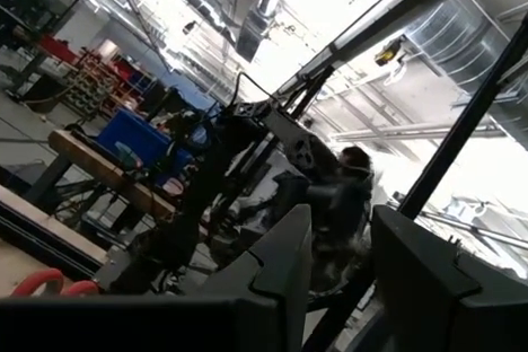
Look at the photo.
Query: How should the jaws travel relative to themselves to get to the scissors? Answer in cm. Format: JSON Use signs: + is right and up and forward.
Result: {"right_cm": -18.2, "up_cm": -9.5, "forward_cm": 9.6}
